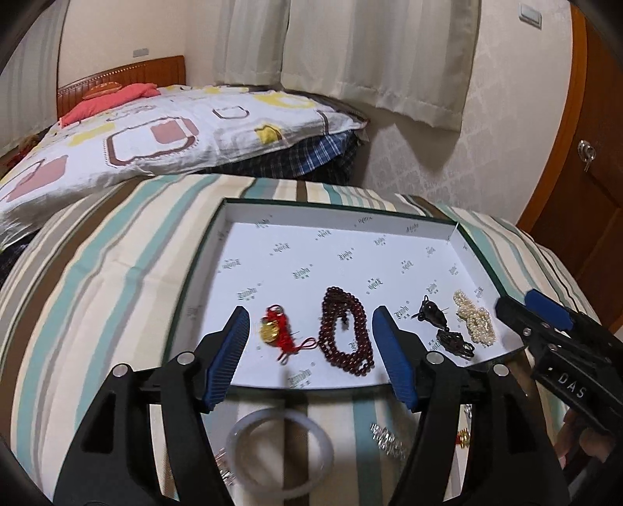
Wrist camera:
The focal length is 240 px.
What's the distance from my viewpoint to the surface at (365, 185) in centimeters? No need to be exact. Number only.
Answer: 105
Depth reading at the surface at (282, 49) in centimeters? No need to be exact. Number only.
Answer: 90
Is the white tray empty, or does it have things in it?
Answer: The white tray has several pieces of jewelry and other small items in it.
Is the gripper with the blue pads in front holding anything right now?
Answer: No, nothing between its fingers
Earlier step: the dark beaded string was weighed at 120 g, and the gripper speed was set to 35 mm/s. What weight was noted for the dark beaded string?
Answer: It was noted as 120 g.
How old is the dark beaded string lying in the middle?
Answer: Can't tell from the photo
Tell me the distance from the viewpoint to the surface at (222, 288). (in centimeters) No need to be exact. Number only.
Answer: 21
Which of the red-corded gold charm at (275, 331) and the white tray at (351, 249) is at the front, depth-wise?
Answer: red-corded gold charm
